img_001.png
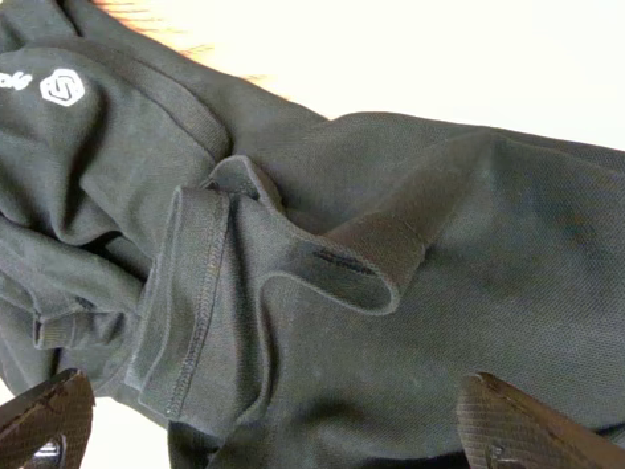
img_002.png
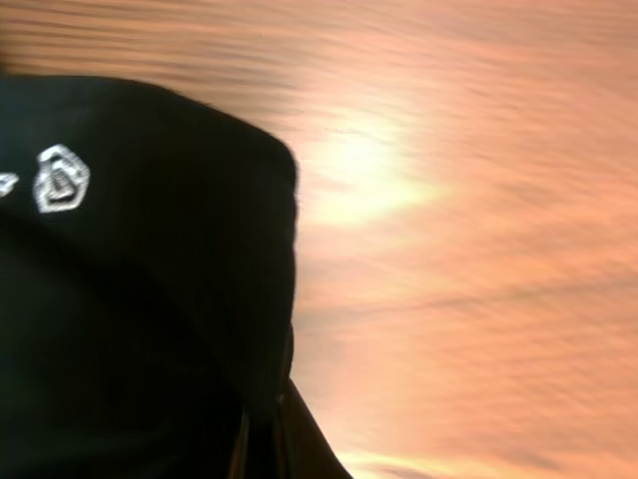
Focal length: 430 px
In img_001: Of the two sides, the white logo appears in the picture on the left.
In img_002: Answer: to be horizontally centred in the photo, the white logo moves right.
